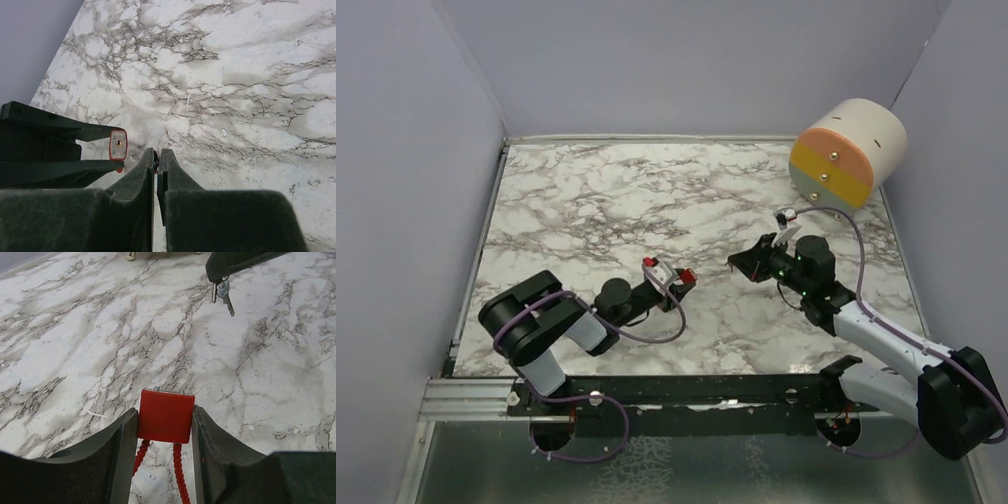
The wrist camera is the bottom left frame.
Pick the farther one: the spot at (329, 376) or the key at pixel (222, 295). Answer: Looking at the spot at (329, 376) and the key at pixel (222, 295), the one further back is the spot at (329, 376).
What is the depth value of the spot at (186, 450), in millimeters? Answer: The spot at (186, 450) lies at roughly 218 mm from the camera.
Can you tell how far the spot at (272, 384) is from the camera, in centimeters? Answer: In this image, the depth of the spot at (272, 384) is roughly 26.4 cm.
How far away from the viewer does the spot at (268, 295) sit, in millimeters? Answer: The depth of the spot at (268, 295) is 388 mm.
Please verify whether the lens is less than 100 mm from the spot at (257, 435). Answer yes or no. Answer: no
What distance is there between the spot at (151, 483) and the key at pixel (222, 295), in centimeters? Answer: From the spot at (151, 483) to the key at pixel (222, 295) it is 17.1 cm.
